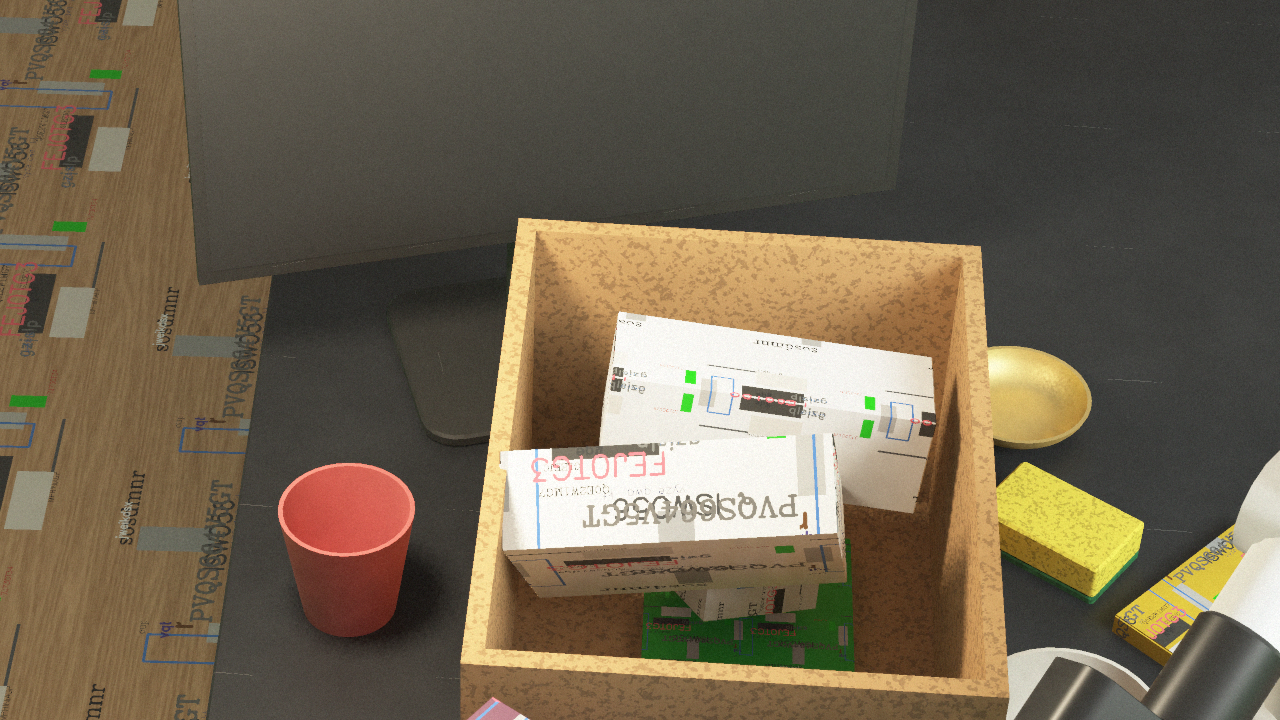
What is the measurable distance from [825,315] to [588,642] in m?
0.27

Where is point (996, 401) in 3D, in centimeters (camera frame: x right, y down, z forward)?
(25.7, 3.0, 213.3)

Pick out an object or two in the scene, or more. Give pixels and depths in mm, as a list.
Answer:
- box [775, 398]: 1830 mm
- cup [347, 525]: 1957 mm

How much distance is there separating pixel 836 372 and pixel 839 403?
0.108ft

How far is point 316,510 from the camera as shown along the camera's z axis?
1941 mm

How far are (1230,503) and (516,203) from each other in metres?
0.54

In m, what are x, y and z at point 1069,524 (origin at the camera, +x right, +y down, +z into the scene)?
(0.289, 0.111, 1.995)

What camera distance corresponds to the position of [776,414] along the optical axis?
6.019 ft

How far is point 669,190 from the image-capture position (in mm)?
2086

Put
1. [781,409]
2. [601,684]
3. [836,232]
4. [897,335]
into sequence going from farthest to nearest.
[836,232], [897,335], [781,409], [601,684]

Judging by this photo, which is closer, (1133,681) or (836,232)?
(1133,681)

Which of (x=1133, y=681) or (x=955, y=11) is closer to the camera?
(x=1133, y=681)

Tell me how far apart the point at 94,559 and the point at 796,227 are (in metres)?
0.98

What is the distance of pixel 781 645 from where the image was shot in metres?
1.92

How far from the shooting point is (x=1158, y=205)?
2327mm

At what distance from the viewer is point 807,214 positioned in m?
2.30

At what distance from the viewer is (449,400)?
2101 mm

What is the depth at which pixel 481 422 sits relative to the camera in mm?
2085
